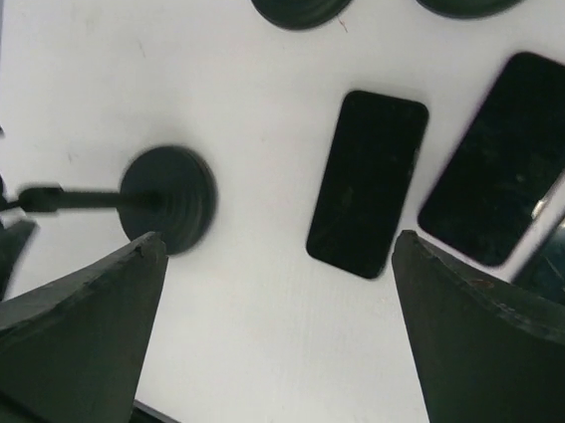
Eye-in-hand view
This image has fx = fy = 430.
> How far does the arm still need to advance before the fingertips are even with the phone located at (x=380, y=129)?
Approximately 6.8 in
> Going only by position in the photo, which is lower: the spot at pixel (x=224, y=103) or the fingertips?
The fingertips
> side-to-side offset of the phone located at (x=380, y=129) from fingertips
Right 3.0 in
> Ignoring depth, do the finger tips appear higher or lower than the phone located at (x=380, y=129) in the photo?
Lower
